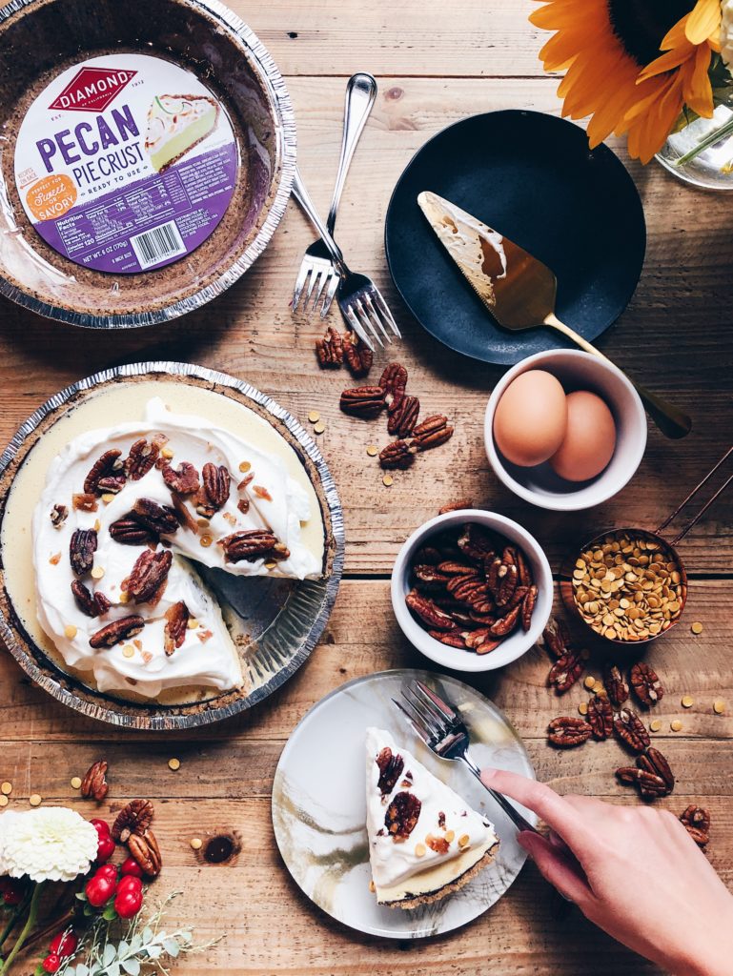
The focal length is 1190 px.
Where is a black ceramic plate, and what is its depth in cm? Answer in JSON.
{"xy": [531, 213], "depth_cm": 82.1}
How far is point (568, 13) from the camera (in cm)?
66.1
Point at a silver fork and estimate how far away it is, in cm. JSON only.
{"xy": [318, 251], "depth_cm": 82.9}
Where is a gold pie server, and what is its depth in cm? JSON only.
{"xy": [521, 291], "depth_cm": 81.2}
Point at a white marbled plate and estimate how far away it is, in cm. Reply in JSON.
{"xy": [340, 803], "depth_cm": 82.3}
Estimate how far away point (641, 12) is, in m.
0.661
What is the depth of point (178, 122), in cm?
82.4
